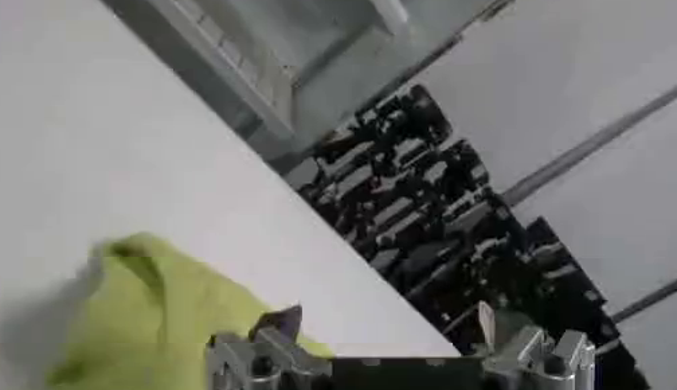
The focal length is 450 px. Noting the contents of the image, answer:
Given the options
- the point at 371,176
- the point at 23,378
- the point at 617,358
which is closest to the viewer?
the point at 23,378

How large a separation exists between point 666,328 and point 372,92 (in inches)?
116.78

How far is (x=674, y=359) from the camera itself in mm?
2961

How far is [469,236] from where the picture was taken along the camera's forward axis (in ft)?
5.148

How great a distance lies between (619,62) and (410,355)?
1.706 m

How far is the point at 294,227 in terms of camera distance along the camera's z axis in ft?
1.920

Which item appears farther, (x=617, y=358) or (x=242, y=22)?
(x=617, y=358)

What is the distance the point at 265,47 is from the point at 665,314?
2.913m

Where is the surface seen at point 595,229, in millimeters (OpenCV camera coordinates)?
(1357, 180, 2240)

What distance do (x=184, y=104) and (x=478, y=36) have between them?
1373 millimetres

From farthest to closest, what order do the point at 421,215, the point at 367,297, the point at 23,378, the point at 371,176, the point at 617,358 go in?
the point at 617,358
the point at 421,215
the point at 371,176
the point at 367,297
the point at 23,378

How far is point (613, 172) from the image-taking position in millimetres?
2051

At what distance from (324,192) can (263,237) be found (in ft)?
2.513

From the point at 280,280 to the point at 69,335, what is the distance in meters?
0.244

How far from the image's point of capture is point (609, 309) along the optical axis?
263.4 centimetres

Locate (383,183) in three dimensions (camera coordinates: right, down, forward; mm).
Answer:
(140, -35, 1368)

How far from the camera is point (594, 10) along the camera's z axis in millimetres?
1623

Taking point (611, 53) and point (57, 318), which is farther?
point (611, 53)

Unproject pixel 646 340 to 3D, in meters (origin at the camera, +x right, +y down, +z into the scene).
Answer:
(2.058, 0.972, 2.780)

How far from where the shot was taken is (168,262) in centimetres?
31.2

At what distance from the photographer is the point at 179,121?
1.619 feet

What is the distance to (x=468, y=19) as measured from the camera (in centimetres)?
91.9
